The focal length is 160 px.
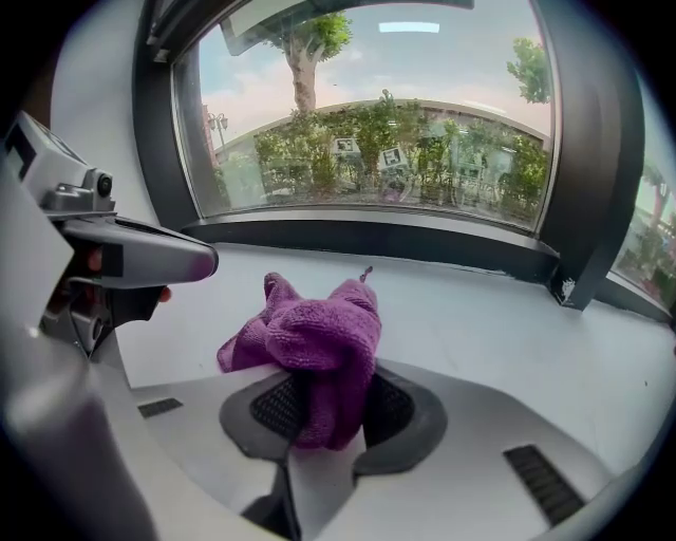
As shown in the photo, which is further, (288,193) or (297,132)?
(288,193)

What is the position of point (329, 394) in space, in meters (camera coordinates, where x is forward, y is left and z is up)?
(0.074, 0.005, -0.063)

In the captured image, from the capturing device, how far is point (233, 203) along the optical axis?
1.248 feet

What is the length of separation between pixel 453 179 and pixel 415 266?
6.60 inches

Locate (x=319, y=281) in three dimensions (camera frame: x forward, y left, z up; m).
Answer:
(0.202, 0.024, -0.006)

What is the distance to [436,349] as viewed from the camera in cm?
11.8

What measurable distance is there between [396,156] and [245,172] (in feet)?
1.130

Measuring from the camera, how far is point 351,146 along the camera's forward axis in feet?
0.756

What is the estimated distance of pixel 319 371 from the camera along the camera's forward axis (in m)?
0.072

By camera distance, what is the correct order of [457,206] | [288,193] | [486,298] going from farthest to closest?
[288,193] → [457,206] → [486,298]

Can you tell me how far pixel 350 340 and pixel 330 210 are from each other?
24.0cm

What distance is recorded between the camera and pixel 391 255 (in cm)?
22.4

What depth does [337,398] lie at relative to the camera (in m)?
0.074

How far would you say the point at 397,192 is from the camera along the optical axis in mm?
250

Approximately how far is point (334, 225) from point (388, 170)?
5.48 inches

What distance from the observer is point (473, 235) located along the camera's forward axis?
0.547 feet

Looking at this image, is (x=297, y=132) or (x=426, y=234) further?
(x=297, y=132)
